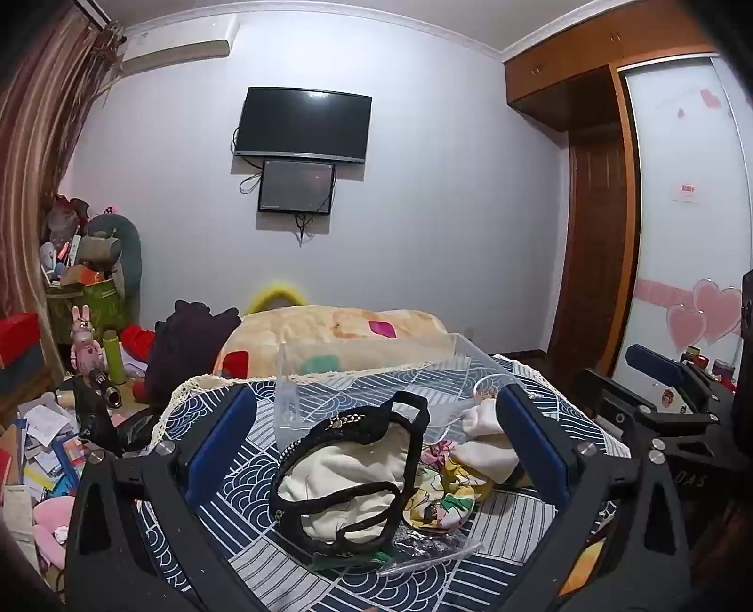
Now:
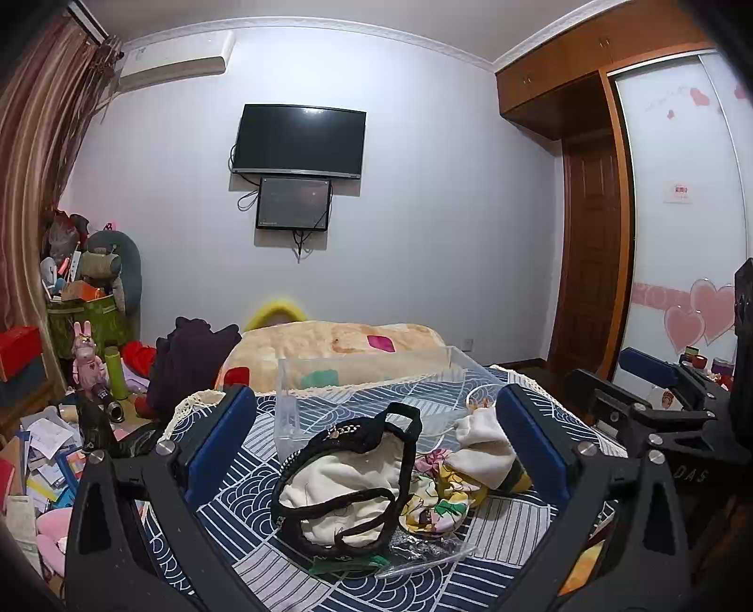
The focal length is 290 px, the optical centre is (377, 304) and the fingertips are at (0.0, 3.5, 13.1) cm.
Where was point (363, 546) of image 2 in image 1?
[365, 542]
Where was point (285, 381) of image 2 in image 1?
[285, 366]
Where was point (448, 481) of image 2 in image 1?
[454, 474]
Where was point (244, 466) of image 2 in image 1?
[241, 454]
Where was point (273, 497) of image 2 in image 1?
[271, 488]
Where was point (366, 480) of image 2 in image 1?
[370, 472]
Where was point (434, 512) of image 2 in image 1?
[439, 507]
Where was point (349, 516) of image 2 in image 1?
[351, 511]
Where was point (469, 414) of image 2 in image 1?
[477, 404]
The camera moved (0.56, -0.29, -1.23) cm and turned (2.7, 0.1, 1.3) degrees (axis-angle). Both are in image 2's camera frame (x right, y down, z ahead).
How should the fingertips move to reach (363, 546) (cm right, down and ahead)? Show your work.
Match in image 1: (365, 542)
Lens distortion: too large to triangulate
Estimated depth ≈ 15.2 cm
Right of the camera ≈ -1.0 cm
Down from the camera ≈ 17.2 cm
From the fingertips = (right, down, depth) - fingertips = (-1.0, 17.2, 15.2) - (0.0, 3.5, 13.1) = (-1.0, 13.7, 2.1) cm
Between the fingers? no
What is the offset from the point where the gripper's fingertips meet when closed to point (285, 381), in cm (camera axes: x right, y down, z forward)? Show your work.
Match in image 1: (285, 366)
Lens distortion: small
Corrected for the turn = (285, 366) rotated by (-2.7, -0.1, -1.3) degrees = (285, 383)
Parallax in y = 383 - 381 = 2 px, too small to triangulate
Estimated depth ≈ 34.1 cm
Right of the camera ≈ -11.5 cm
Down from the camera ≈ 9.6 cm
From the fingertips = (right, down, depth) - fingertips = (-11.5, 9.6, 34.1) - (0.0, 3.5, 13.1) = (-11.5, 6.1, 21.0) cm
Between the fingers? no
